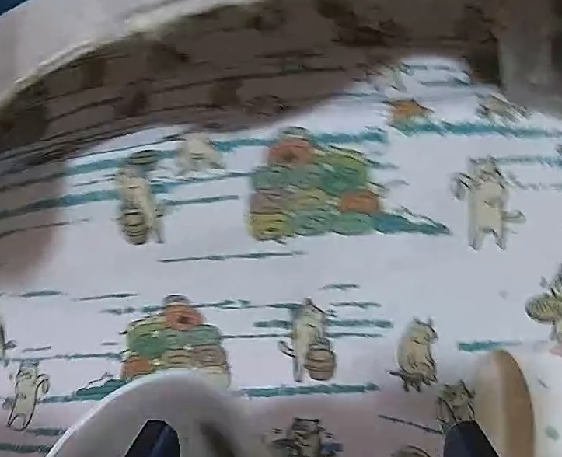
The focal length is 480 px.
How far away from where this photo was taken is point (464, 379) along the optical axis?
0.26 m

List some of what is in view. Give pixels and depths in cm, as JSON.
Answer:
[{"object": "cat-print cloth", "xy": [352, 284], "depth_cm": 27.2}]

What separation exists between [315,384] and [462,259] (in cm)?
11.6

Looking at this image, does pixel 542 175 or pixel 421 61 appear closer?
pixel 542 175

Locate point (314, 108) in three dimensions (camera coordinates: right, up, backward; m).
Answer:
(0.018, 0.069, -0.268)

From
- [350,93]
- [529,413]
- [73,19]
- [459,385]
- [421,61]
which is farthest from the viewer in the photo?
[421,61]

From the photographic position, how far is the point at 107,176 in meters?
0.27

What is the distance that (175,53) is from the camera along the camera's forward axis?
381 millimetres

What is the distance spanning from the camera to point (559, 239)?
0.24 meters

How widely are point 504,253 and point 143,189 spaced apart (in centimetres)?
21.0

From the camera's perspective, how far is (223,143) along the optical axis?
25.6cm

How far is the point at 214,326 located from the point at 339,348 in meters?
0.08

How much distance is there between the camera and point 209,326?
0.29 meters

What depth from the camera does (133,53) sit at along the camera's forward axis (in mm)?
383

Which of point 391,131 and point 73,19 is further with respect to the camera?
point 391,131

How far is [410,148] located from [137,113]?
0.623ft

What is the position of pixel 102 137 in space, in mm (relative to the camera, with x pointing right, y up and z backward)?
(-116, 62, -293)

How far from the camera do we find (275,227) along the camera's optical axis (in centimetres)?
26.7
